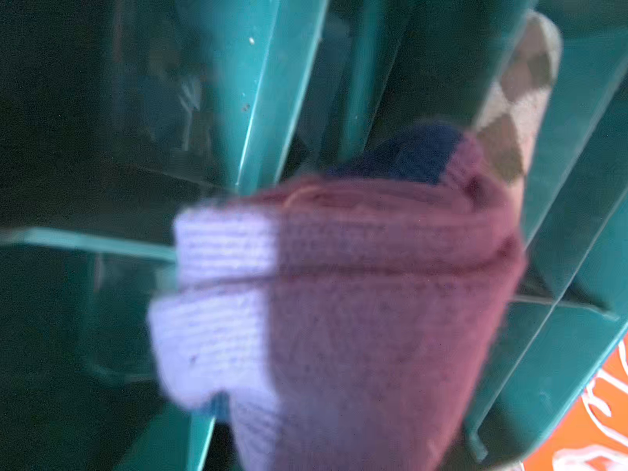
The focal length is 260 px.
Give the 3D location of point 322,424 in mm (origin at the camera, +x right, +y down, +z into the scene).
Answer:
(2, 33, 51)

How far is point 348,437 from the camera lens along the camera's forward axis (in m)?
0.051

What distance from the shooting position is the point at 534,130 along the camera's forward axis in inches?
3.35

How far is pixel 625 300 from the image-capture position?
13.7cm

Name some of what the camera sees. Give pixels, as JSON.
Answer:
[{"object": "rolled purple sock", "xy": [349, 305]}]

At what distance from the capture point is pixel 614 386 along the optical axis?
14.33 inches

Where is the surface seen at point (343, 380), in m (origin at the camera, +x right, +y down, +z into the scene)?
(0.005, 0.024, 0.048)

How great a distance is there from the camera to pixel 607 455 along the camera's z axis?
1.259 ft

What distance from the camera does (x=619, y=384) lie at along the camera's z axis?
0.358 m

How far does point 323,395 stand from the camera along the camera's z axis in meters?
0.049

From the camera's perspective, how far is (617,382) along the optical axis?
0.361 m

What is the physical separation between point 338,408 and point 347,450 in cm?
1.0
